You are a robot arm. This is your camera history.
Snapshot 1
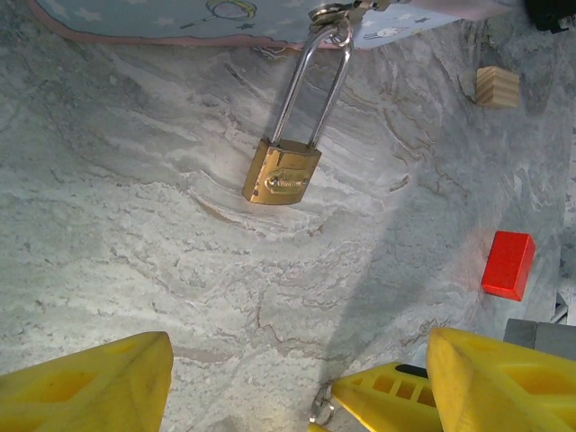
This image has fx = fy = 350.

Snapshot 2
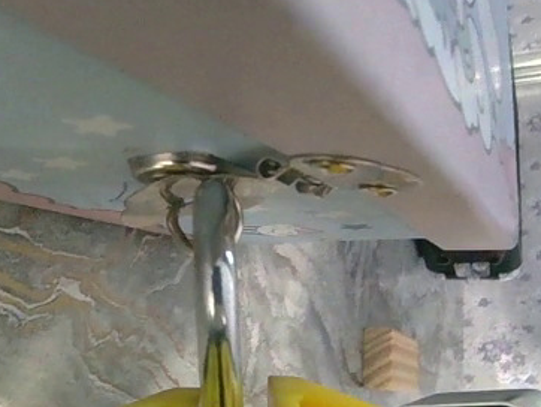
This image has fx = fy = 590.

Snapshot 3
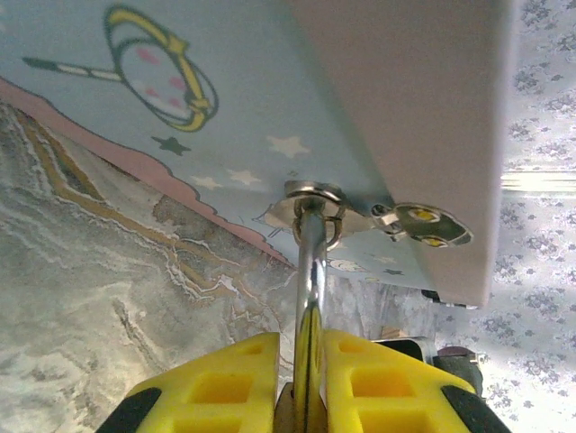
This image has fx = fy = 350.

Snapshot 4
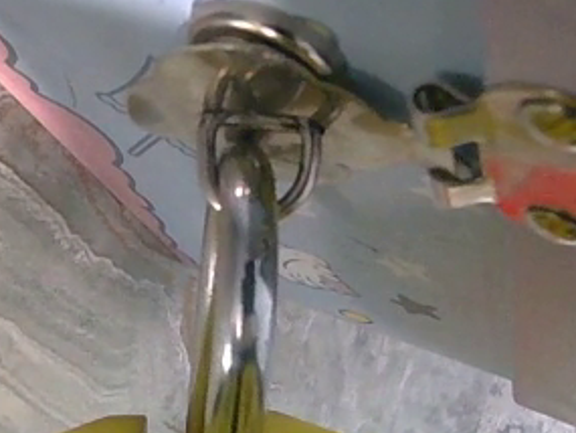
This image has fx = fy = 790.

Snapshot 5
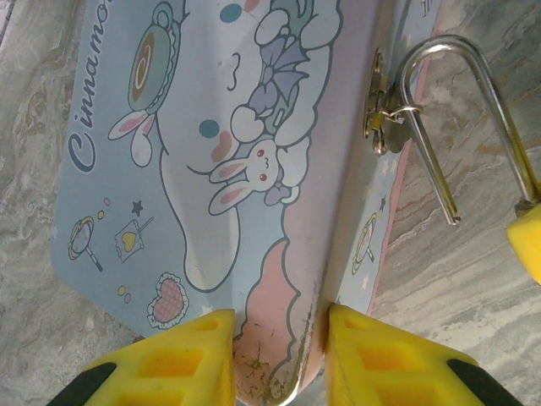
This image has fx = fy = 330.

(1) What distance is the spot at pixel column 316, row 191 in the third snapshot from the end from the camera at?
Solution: Somewhere near 66 mm.
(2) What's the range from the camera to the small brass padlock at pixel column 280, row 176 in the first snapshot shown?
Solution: Depth: 146 mm.
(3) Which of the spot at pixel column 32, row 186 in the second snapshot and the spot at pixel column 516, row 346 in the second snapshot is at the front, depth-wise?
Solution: the spot at pixel column 32, row 186 in the second snapshot
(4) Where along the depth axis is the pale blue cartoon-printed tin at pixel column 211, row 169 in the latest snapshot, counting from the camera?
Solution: It's 98 mm away.
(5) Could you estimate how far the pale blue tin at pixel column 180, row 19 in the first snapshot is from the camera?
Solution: 108 mm from the camera.
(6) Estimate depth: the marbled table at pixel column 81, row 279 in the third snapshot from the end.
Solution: That's 77 mm.
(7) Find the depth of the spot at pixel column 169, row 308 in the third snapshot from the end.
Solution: 100 mm or so.
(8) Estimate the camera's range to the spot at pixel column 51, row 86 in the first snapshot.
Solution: The depth is 107 mm.
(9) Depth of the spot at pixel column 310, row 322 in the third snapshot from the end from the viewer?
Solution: It's 65 mm away.
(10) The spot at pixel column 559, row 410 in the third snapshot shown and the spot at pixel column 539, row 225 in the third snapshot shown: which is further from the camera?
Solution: That would be the spot at pixel column 539, row 225 in the third snapshot shown.
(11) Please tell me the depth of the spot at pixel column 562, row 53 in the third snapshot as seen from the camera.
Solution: I'd estimate 461 mm.
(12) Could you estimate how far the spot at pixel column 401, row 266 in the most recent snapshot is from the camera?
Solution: It's roughly 140 mm from the lens.
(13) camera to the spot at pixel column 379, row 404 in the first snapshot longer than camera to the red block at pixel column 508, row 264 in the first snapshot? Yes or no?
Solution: No
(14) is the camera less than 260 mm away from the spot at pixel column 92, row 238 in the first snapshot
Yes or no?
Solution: Yes
